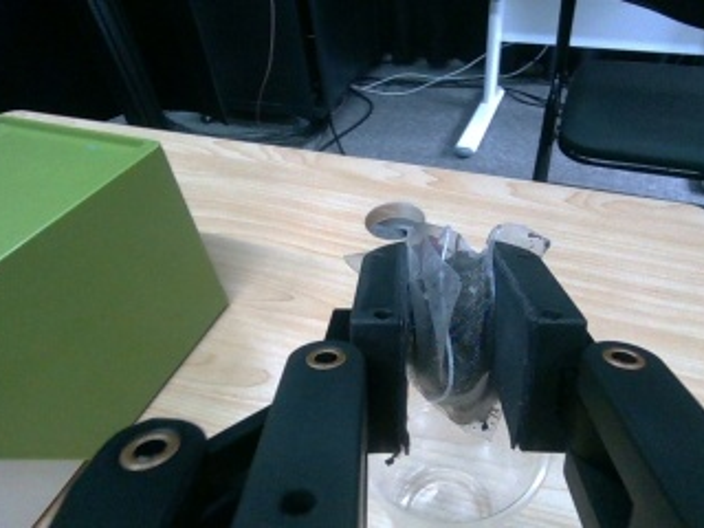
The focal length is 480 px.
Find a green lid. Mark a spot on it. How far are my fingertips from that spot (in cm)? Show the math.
Where the fingertips would meet: at (437, 300), depth: about 11.2 cm
Green lid: at (56, 276), depth: about 20.9 cm
Forward = object depth - fingertip depth = 20.9 - 11.2 = 9.7 cm
Right of the fingertips: about -16.0 cm
Down from the fingertips: about -0.3 cm
Total distance = sqrt(forward^2 + right^2 + down^2) = sqrt(9.7^2 + (-16.0)^2 + (-0.3)^2) = 18.7 cm
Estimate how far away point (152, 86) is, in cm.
145.4
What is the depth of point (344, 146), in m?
1.671
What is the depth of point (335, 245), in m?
0.378
